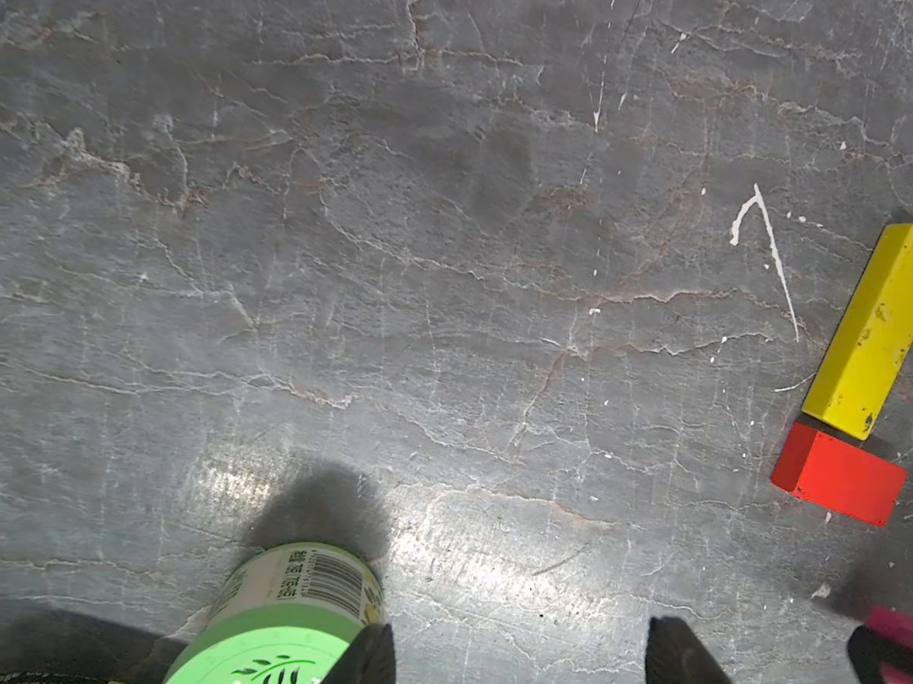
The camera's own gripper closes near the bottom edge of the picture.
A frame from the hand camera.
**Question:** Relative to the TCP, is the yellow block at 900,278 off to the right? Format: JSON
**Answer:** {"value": true}

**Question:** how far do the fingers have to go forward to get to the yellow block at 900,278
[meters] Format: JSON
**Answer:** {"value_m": 0.155}

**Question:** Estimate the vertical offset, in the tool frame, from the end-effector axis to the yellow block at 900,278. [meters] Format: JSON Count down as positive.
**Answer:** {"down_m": -0.019}

